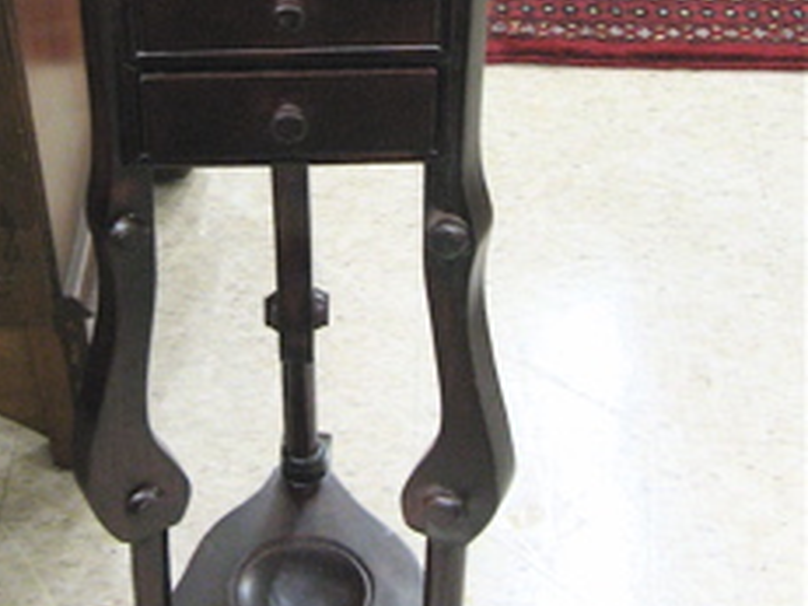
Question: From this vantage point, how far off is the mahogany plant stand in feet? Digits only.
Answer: 4.5

